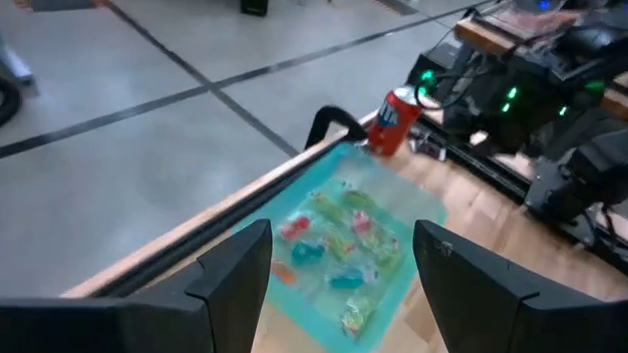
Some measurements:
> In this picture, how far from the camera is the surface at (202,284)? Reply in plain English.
The surface at (202,284) is at a depth of 6.3 centimeters.
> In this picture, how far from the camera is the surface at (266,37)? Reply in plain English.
The surface at (266,37) is at a depth of 283.1 centimeters.
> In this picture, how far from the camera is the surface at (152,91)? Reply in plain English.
The surface at (152,91) is at a depth of 194.4 centimeters.
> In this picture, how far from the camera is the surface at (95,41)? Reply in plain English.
The surface at (95,41) is at a depth of 215.9 centimeters.
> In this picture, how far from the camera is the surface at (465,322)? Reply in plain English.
The surface at (465,322) is at a depth of 7.6 centimeters.
